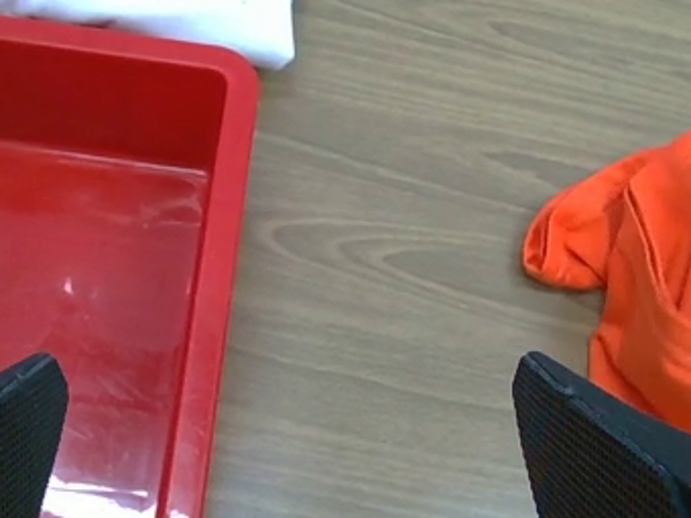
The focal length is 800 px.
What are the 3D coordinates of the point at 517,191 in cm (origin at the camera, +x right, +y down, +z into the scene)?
(9.2, -3.6, 43.1)

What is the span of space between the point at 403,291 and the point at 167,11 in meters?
0.17

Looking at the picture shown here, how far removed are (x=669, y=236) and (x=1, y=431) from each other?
0.35 m

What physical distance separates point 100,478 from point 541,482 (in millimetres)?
243

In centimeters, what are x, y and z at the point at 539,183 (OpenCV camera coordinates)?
(10.5, -4.1, 43.6)

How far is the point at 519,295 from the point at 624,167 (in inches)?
3.79

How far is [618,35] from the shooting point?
1.625ft

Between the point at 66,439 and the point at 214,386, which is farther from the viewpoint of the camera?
the point at 66,439

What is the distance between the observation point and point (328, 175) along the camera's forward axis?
0.42m

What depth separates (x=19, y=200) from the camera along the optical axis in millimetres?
377

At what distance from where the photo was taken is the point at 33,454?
132 mm

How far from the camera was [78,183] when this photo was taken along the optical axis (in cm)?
38.6

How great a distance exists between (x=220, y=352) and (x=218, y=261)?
3.6 cm

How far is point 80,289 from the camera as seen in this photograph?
0.36 metres

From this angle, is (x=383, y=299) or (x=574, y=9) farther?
(x=574, y=9)

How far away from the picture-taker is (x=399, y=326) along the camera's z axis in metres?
0.39

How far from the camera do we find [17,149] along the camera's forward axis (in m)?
0.39

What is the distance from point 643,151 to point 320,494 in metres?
0.25

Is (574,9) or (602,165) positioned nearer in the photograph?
(602,165)

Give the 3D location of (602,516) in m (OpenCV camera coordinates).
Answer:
(0.034, 0.034, 0.105)

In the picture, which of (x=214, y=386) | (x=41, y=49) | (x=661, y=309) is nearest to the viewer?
(x=214, y=386)

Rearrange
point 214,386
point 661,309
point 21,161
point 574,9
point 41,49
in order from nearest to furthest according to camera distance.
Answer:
point 214,386, point 41,49, point 661,309, point 21,161, point 574,9

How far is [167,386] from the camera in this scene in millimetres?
350
